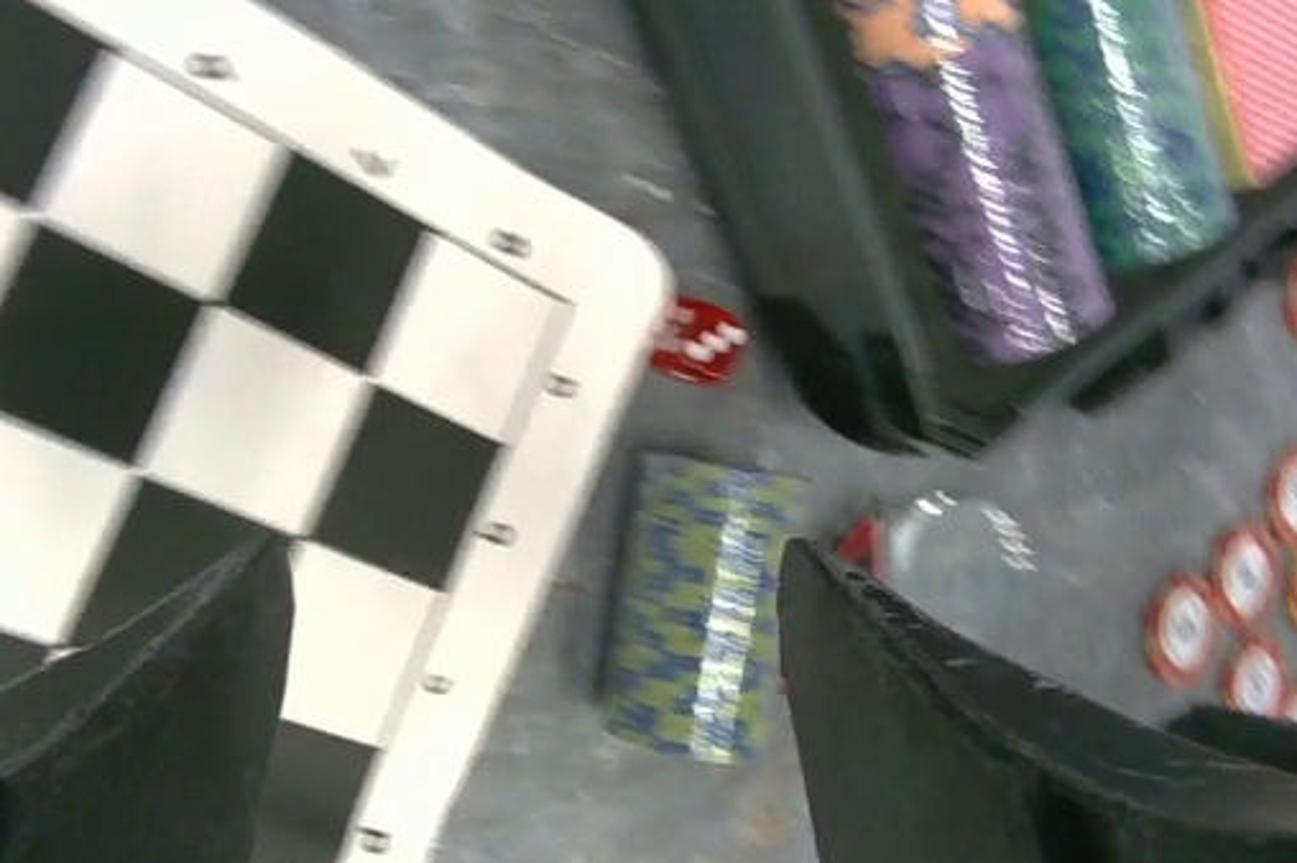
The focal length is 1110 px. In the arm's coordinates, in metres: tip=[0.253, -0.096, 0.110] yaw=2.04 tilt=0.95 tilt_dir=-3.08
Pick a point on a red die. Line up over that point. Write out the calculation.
Red die: pixel (708, 338)
Going straight down, the gripper lands at: (315, 507)
Gap right in the image ~ 0.093 m
Gap up in the image ~ 0.037 m
Image right, in the arm's axes = (cos(yaw), sin(yaw)) = (cos(2.04), sin(2.04)) = (-0.452, 0.892)
Image up, in the arm's axes = (-sin(yaw), cos(yaw)) = (-0.892, -0.452)
Move = gap right * image right + gap up * image up = 0.093 * (-0.452, 0.892) + 0.037 * (-0.892, -0.452) = (-0.075, 0.066) m
New position = tip + move = (0.253, -0.096) + (-0.075, 0.066) = (0.178, -0.030) m
Length of the move = sqrt((-0.075)**2 + 0.066**2) = 0.100 m
Lined up before the move (within 0.02 m)? 0.100 >= 0.02, so no
